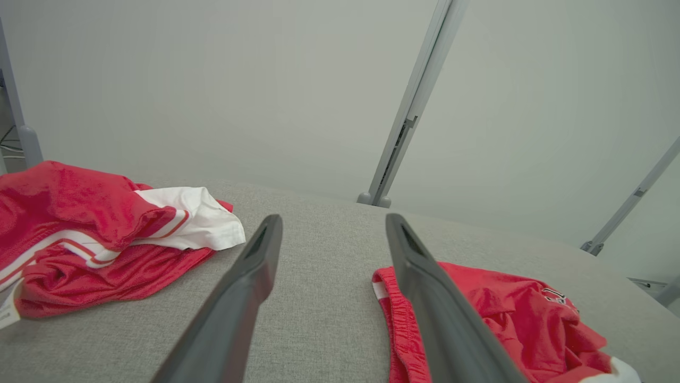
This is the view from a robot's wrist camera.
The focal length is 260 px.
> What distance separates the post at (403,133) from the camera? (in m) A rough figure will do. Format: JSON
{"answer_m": 0.76}
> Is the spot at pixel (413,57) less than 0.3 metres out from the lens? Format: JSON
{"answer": false}
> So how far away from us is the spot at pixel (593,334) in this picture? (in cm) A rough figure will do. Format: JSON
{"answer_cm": 24}
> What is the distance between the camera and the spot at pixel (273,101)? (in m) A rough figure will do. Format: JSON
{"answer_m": 0.68}
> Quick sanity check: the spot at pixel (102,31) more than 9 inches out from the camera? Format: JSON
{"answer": true}
